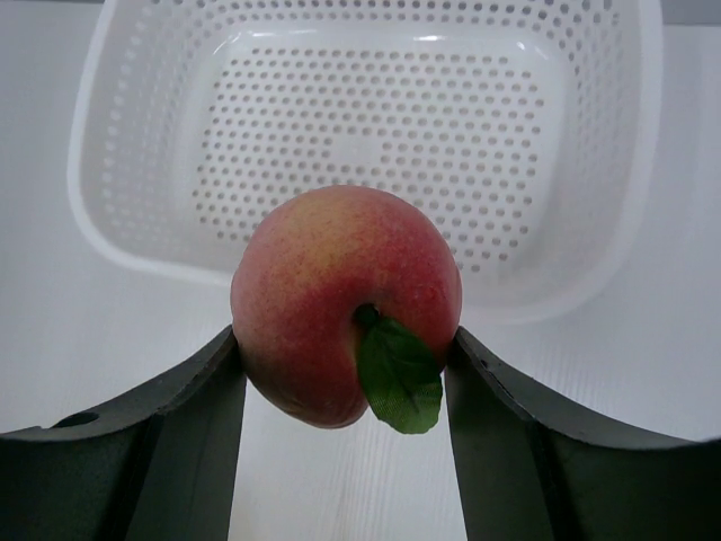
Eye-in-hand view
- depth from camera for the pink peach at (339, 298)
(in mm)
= 110
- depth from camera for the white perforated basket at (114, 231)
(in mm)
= 298
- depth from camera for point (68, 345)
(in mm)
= 378
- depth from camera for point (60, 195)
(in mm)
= 397
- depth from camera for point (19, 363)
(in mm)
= 385
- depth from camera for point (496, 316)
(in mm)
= 236
